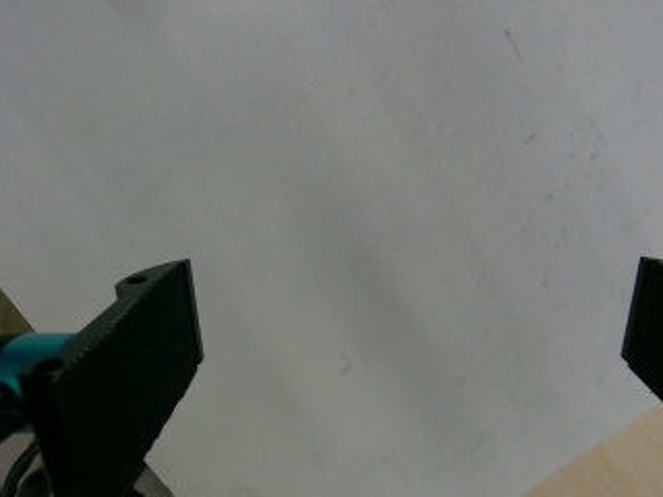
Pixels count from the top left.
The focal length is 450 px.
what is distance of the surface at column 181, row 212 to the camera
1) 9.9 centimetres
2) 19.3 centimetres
2
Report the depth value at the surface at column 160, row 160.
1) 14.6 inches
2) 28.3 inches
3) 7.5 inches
3
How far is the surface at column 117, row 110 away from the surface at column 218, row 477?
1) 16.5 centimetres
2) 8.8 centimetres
1
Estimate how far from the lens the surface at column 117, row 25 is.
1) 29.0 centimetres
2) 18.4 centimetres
2
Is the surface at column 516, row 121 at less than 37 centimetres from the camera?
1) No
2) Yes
2
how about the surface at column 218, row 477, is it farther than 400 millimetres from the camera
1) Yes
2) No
2
